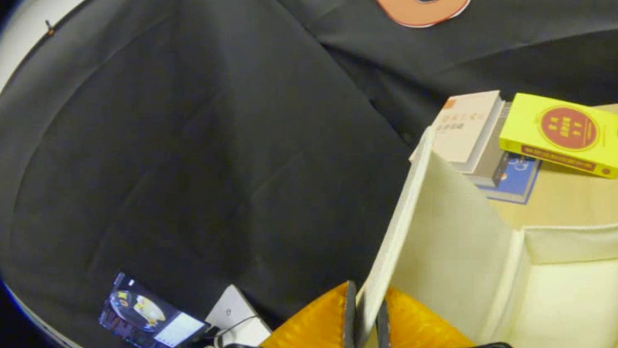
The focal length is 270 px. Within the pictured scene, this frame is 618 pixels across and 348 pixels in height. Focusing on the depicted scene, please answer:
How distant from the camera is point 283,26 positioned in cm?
84.4

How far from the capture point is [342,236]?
1011 mm

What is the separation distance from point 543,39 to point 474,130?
0.379 meters

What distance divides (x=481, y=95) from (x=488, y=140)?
0.203 metres

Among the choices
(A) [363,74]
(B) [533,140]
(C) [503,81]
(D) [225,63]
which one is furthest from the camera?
(A) [363,74]

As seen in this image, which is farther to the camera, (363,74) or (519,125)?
(363,74)

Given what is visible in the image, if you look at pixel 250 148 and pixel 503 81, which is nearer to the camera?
pixel 503 81

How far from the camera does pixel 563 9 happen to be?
29.3cm

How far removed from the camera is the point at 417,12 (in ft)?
2.008

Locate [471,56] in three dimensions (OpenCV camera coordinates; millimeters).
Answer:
(455, -401, 611)

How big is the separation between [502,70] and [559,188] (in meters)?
0.445

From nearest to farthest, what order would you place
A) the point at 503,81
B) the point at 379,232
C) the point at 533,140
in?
the point at 533,140
the point at 503,81
the point at 379,232

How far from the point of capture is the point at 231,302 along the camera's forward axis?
88.9 centimetres

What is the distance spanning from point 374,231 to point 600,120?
91.6 cm

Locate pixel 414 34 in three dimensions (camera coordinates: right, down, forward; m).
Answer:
(0.302, -0.499, 0.682)

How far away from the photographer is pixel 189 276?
872 mm

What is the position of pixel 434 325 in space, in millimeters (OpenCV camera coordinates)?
(48, 76, 88)

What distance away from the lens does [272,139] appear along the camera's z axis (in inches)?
35.60

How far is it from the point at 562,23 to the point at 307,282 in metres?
1.307

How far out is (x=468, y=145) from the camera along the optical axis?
1.671 ft

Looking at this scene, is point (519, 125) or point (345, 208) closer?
point (519, 125)

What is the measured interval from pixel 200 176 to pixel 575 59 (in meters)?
1.193

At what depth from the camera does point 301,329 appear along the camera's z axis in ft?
0.321
